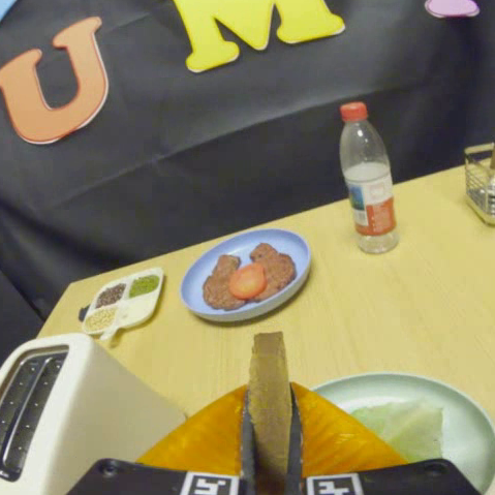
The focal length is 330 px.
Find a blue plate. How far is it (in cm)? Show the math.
Pixel: (288, 243)
Edge pixels: (185, 305), (308, 247)
Apparent span = √((308 − 185)² + (305 − 247)²) = 136 px
True span ≈ 21.2 cm
Depth = focal length × true span ÷ apparent span = 330 × 21.2 ÷ 136 = 51.4 cm
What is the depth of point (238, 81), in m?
0.641
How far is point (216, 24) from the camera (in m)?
0.568
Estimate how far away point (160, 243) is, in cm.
79.1
